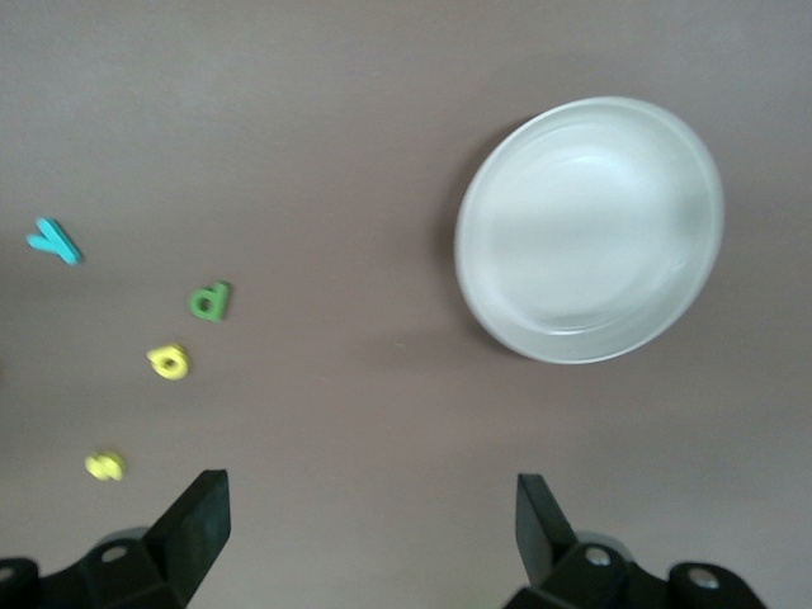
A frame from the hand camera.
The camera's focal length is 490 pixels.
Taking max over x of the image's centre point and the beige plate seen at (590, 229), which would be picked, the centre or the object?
the object
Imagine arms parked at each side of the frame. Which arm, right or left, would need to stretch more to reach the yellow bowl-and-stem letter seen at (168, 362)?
right
